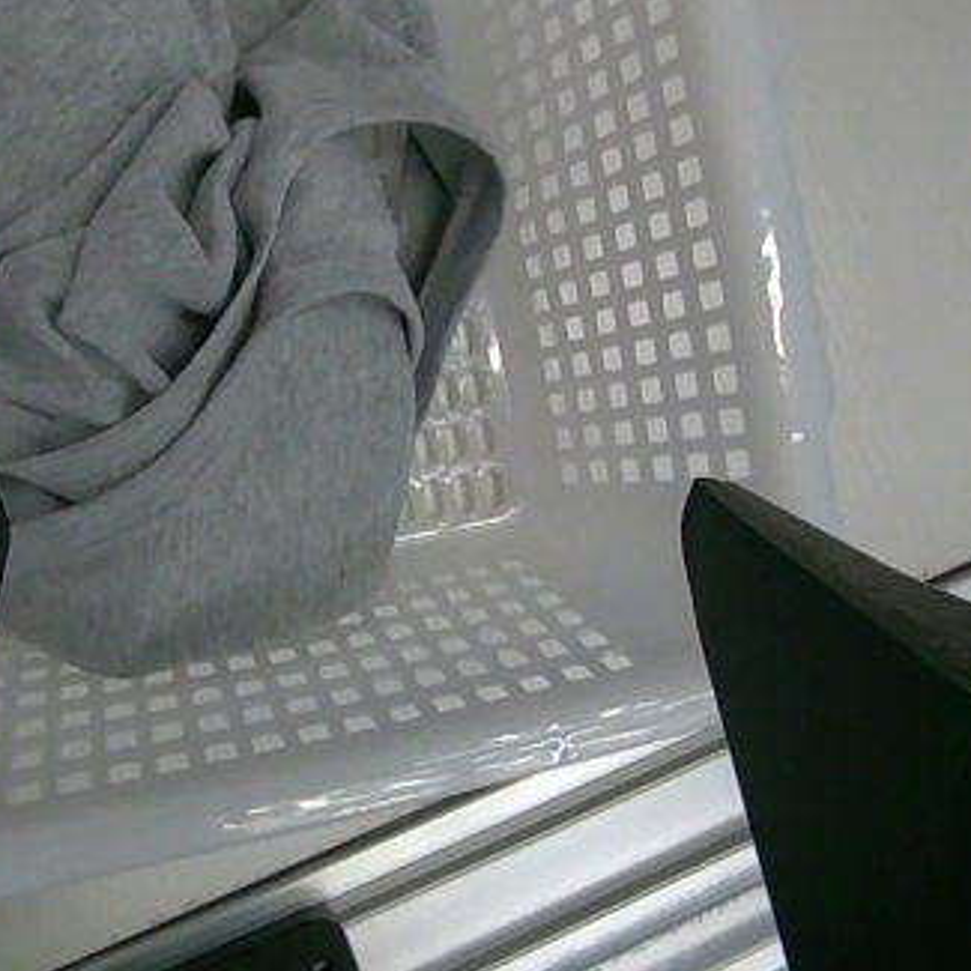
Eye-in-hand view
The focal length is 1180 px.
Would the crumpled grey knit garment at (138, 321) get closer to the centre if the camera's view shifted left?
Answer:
yes
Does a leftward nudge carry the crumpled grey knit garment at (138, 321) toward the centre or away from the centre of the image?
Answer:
away from the centre
